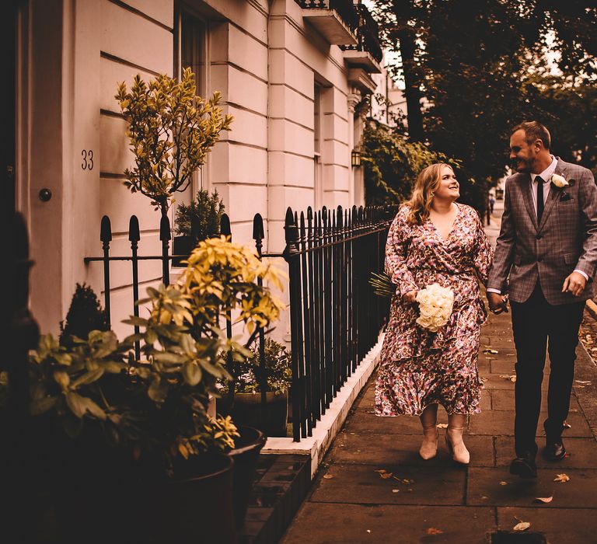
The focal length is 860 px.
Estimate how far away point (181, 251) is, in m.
7.27
